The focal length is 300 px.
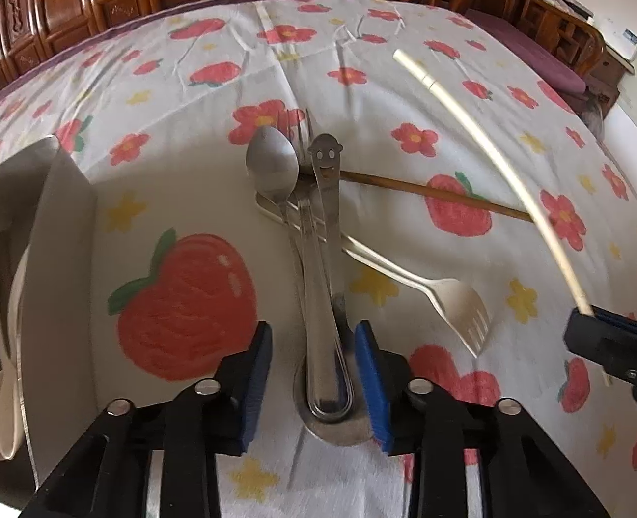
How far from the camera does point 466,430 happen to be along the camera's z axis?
0.064 m

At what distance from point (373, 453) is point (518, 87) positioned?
0.413 m

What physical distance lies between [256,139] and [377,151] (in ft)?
0.271

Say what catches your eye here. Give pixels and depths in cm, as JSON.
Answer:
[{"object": "fork", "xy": [459, 307], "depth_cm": 12.7}, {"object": "flowered cloth", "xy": [413, 43], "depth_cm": 29.2}, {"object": "brown chopstick", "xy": [438, 194], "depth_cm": 17.9}, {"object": "white box", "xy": [69, 214], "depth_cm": 12.6}, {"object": "smiley-handled spoon", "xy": [325, 157], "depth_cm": 16.7}]

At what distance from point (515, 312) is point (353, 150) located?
0.473ft

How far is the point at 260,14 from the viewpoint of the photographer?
0.318 meters

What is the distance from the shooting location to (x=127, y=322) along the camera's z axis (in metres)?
0.133

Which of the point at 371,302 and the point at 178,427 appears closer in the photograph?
the point at 178,427

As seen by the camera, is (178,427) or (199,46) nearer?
(178,427)

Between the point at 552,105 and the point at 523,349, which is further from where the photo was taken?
the point at 552,105

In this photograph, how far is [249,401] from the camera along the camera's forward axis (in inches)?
3.18

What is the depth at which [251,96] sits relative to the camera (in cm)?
21.7

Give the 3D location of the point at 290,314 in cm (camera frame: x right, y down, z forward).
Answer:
(-1.3, 2.6, 14.2)

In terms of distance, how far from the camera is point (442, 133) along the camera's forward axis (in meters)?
0.208

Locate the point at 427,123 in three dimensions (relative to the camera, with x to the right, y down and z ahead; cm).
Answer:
(8.7, -10.7, 21.2)

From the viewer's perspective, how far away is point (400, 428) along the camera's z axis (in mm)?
68

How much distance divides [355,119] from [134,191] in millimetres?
165

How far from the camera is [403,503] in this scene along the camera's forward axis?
102 mm
